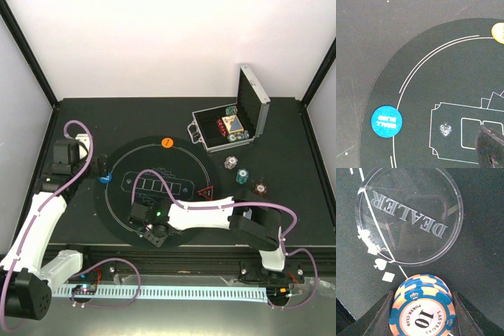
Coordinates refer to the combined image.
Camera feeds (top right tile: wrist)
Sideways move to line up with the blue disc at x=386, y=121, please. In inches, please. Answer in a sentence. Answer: Taken left-right from the claw, the blue disc at x=386, y=121 is located 0.6 inches to the left.
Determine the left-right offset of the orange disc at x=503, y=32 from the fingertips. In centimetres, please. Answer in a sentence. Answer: The left/right gap between the gripper fingers and the orange disc at x=503, y=32 measures 21.5 centimetres to the right.
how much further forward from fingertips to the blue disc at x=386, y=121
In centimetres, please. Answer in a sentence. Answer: In the gripper's forward direction, the gap from the tips to the blue disc at x=386, y=121 measures 14.5 centimetres.
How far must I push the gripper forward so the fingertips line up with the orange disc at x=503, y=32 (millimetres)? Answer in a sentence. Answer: The remaining forward travel before the fingers are even with the orange disc at x=503, y=32 is 286 millimetres.
